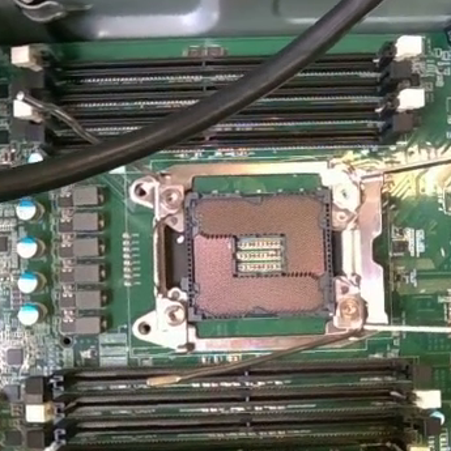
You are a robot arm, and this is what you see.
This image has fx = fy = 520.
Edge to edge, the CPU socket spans 8.6 cm.
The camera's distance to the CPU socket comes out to 21.0 cm.
